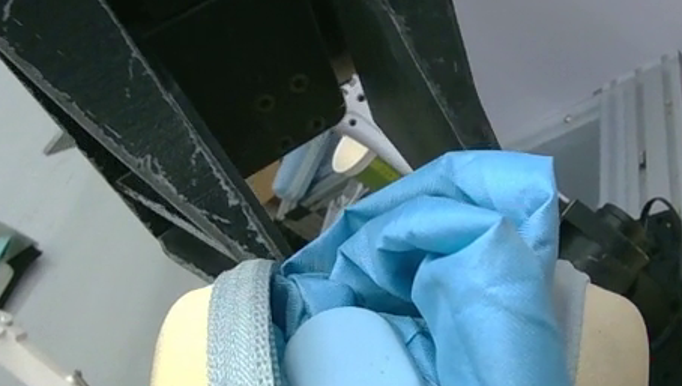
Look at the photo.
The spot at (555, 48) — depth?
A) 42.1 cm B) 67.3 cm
B
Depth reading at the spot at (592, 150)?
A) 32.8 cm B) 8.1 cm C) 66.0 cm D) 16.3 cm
C
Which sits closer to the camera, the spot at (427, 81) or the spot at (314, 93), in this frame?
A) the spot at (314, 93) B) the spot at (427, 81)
B
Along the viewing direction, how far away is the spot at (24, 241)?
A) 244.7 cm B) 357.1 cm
A
